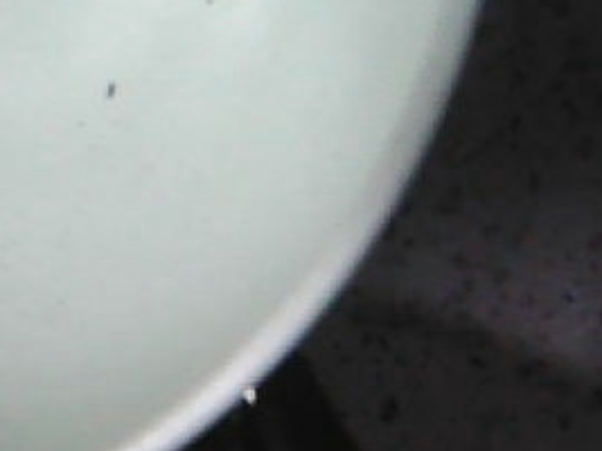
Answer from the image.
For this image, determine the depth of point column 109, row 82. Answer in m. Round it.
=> ~0.14 metres
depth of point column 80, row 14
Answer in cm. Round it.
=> ~14 centimetres
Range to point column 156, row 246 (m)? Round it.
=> ~0.13 metres
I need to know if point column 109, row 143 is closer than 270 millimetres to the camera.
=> yes
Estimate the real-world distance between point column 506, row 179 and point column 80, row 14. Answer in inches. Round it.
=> ~2 inches
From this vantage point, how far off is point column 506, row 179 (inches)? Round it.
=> ~6 inches
